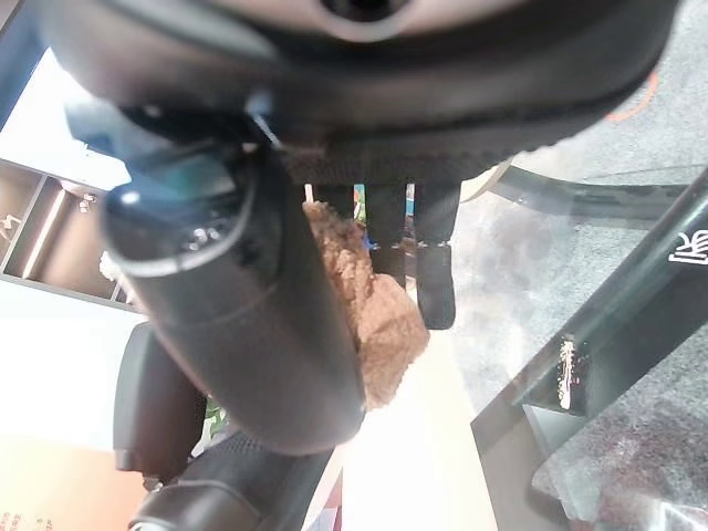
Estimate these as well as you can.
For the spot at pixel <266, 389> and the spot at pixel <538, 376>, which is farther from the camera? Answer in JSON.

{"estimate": "spot at pixel <538, 376>"}

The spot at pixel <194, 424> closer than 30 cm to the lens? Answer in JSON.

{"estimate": true}

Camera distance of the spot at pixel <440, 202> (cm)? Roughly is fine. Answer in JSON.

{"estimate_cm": 11}

